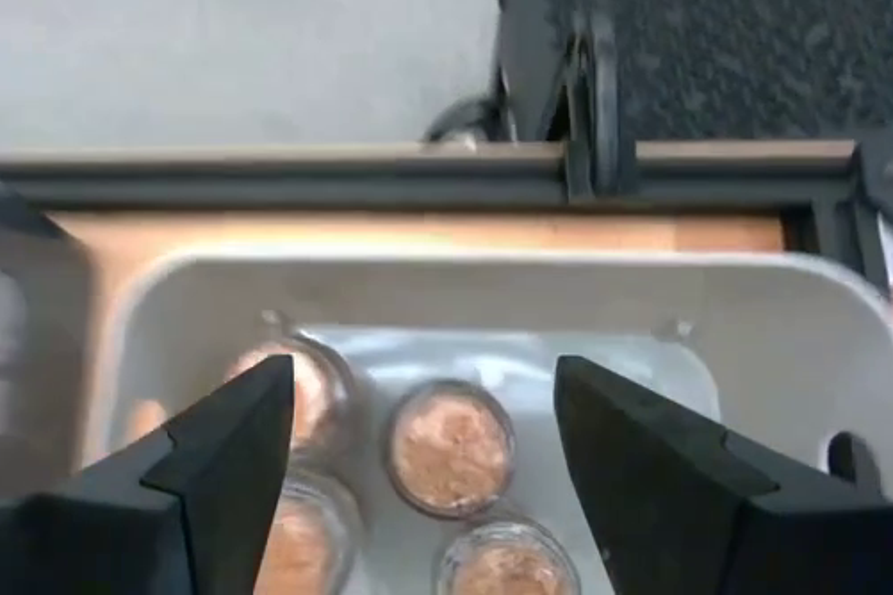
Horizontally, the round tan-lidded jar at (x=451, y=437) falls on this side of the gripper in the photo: right
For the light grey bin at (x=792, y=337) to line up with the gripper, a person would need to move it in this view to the left.
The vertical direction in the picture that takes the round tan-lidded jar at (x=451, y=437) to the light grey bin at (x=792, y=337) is up.
